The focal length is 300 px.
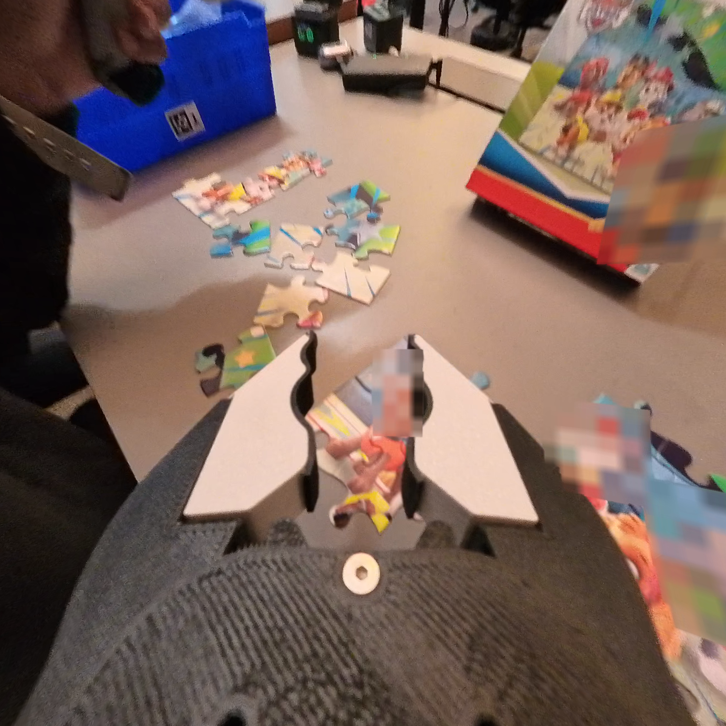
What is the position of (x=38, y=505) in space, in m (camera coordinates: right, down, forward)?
(-0.184, 0.081, 0.173)

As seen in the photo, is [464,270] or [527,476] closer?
[527,476]

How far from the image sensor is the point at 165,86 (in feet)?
1.150

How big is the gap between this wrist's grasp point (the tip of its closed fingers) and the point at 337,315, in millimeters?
115

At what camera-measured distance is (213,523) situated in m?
0.061

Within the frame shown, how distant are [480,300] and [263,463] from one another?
0.798 ft

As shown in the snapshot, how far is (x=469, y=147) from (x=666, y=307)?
29.1cm

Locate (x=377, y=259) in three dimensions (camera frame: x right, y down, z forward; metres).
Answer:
(0.014, -0.100, 0.295)

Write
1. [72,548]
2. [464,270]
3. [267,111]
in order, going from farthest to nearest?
1. [267,111]
2. [464,270]
3. [72,548]

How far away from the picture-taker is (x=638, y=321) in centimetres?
25.0

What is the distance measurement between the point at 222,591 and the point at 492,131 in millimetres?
536

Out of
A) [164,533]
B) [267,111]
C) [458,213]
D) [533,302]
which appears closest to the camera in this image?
[164,533]

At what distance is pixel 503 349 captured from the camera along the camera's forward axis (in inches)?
9.49

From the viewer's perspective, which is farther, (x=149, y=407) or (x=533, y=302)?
(x=533, y=302)

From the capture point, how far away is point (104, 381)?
0.774 feet

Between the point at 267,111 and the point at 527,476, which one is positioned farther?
the point at 267,111

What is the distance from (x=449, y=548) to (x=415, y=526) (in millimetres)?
142

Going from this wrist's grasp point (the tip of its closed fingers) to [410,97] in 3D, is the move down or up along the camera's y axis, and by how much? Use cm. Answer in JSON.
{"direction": "up", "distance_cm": 39.0}

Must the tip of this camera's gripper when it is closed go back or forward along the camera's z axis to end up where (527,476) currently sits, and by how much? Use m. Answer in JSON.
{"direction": "back", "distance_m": 0.083}

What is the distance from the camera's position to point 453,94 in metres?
0.464

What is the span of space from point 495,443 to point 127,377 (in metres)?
0.270

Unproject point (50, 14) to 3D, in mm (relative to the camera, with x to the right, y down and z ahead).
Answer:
(-176, -197, 172)

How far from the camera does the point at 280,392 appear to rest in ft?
0.313

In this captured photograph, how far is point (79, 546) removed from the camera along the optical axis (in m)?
0.171

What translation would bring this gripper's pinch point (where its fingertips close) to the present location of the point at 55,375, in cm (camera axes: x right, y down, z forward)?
(-28.8, 2.6, 13.2)

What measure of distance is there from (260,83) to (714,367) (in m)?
0.581

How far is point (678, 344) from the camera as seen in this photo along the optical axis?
0.238 m
